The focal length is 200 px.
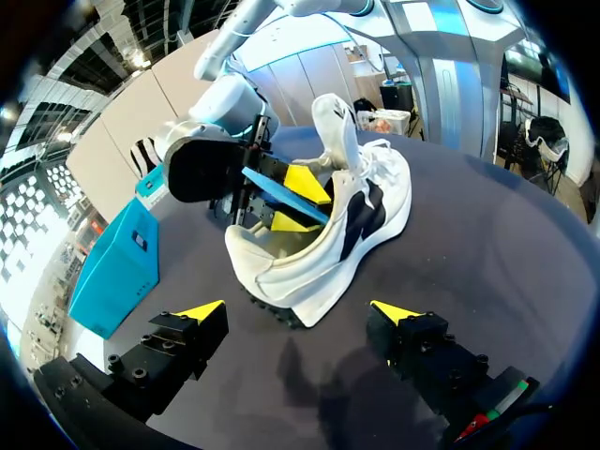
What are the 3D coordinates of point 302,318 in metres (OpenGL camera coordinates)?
(0.004, -0.090, -0.189)

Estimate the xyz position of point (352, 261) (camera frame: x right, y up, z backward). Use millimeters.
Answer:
(57, -32, -198)

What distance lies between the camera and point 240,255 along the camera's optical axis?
0.155 m

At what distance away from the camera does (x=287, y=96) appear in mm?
2018

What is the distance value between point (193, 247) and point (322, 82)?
2657 millimetres

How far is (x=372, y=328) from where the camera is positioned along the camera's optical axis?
0.091 m

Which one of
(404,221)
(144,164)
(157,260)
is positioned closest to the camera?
(404,221)

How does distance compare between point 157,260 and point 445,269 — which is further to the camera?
point 157,260

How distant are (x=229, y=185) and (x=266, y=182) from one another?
73mm

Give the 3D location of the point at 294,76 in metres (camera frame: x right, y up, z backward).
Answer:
(-0.042, 1.875, -1.890)

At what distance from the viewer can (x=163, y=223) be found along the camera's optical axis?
56.6 centimetres

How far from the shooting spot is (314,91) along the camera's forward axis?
83.52 inches

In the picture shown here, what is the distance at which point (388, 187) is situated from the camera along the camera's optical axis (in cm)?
20.6

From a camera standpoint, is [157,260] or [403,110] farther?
[403,110]

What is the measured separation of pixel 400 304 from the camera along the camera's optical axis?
0.571ft

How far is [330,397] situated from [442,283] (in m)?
0.163

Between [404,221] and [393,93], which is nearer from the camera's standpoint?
[404,221]

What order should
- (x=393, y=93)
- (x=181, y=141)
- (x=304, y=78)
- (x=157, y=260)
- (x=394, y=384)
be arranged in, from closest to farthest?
1. (x=394, y=384)
2. (x=181, y=141)
3. (x=157, y=260)
4. (x=393, y=93)
5. (x=304, y=78)

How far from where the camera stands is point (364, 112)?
207.7 centimetres

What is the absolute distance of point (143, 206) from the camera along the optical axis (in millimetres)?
538

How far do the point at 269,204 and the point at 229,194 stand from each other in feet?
0.165

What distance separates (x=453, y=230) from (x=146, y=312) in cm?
55.7

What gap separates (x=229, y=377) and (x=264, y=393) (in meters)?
0.051
